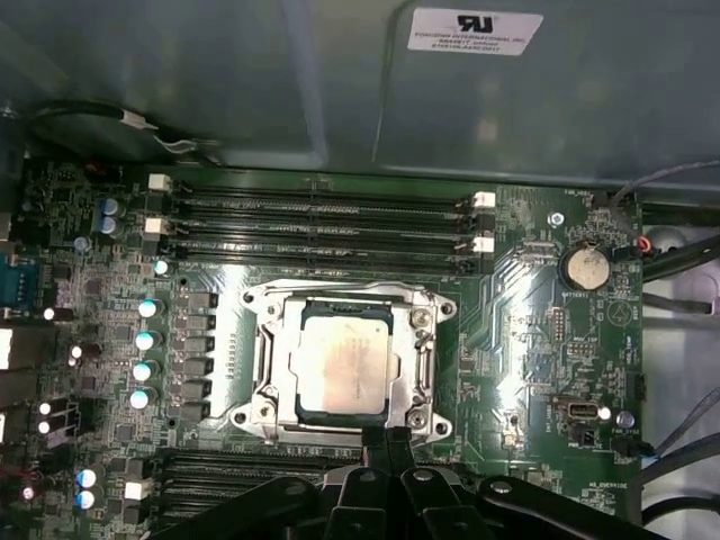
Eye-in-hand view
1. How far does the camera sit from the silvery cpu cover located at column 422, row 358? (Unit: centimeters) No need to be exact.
About 20cm.
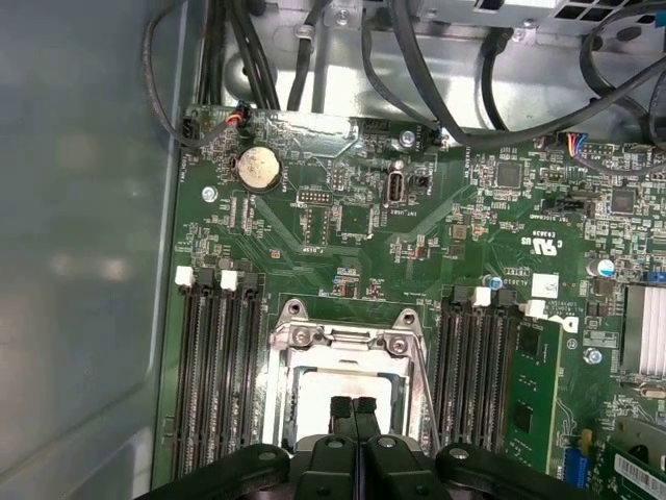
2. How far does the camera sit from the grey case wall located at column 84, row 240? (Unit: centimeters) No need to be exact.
About 13cm.
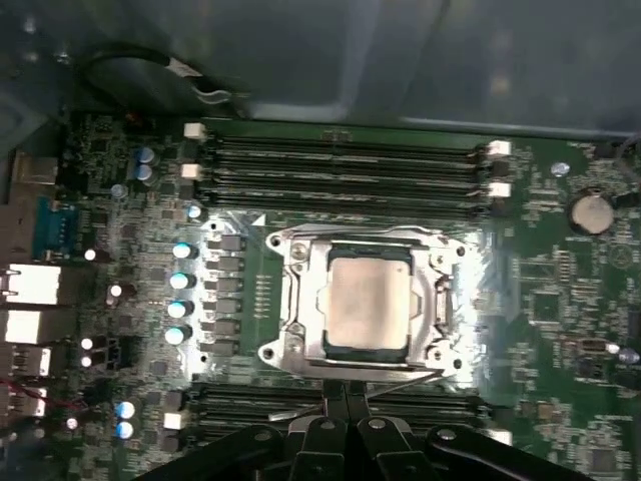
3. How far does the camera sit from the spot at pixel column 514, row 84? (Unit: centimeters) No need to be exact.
About 16cm.
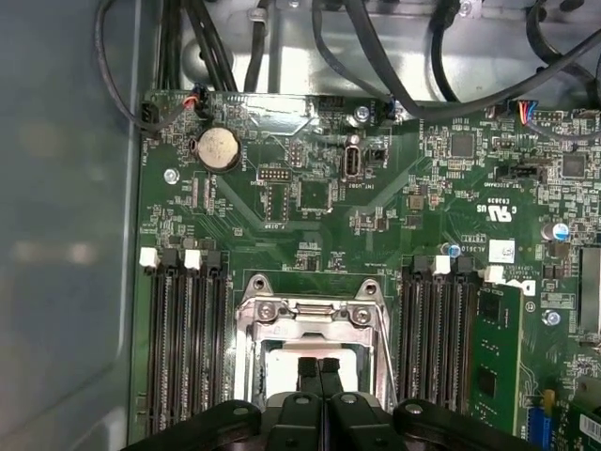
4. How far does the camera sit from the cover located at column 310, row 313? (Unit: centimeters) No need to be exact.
About 18cm.
